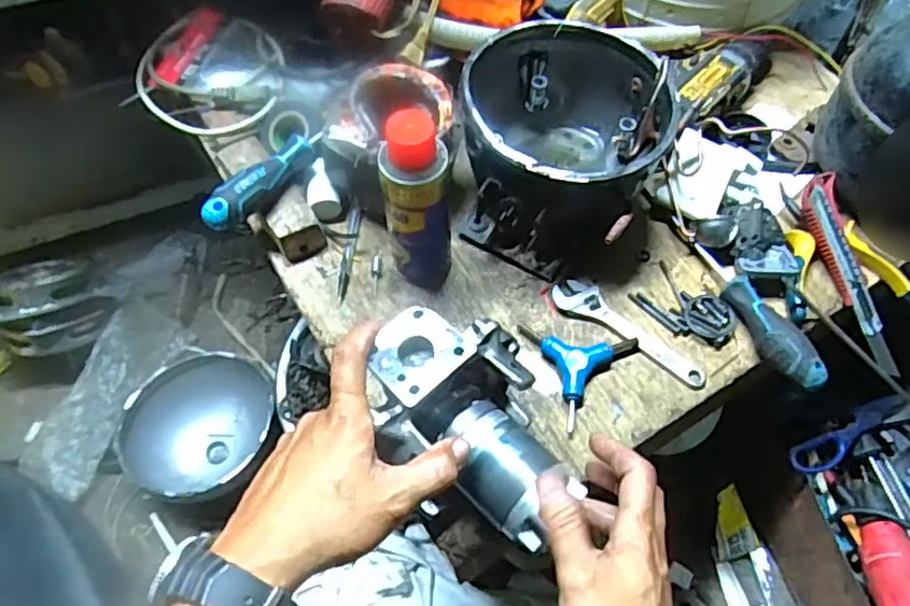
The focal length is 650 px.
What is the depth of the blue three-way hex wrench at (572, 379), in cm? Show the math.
Edges: (527, 339), (636, 339)
True size across the view ≈ 8.9 cm
Size in pixels = 636 - 527 = 109 px
Depth = focal length × true size / size in pixels = 650 × 8.9 / 109 = 53.1 cm
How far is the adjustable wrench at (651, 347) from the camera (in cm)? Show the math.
Edges: (551, 286), (706, 377)
True size across the view ≈ 15.5 cm
Size in pixels = √((706 - 551)² + (377 - 286)²) = 180 px
Depth = focal length × true size / size in pixels = 650 × 15.5 / 180 = 56.0 cm
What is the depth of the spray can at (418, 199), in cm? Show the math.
Edges: (413, 105), (416, 287)
True size across the view ≈ 14.2 cm
Size in pixels = √((416 - 413)² + (287 - 105)²) = 182 px
Depth = focal length × true size / size in pixels = 650 × 14.2 / 182 = 50.7 cm
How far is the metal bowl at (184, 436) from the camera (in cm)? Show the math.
Edges: (117, 427), (272, 426)
True size across the view ≈ 19.0 cm
Size in pixels = √((272 - 117)² + (427 - 426)²) = 155 px
Depth = focal length × true size / size in pixels = 650 × 19.0 / 155 = 79.7 cm
